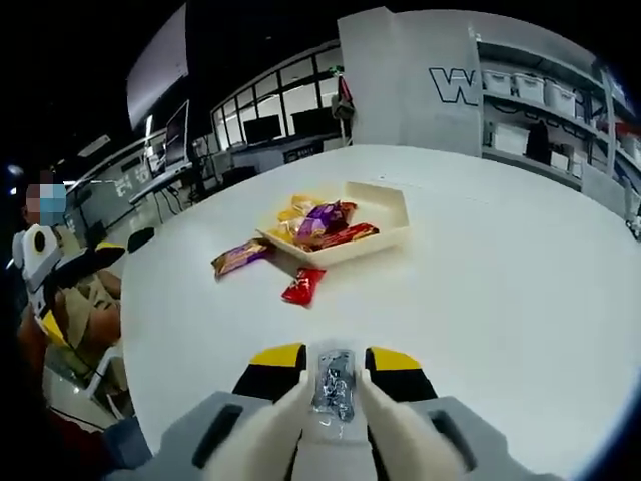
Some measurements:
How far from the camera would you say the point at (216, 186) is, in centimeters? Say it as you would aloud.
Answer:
three hundred eighty-eight centimetres
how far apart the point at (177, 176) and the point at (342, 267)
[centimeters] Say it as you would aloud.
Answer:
seventy-one centimetres
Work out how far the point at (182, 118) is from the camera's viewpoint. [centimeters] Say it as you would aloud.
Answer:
fifty-one centimetres
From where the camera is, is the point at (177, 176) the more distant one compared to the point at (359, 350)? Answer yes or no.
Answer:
yes
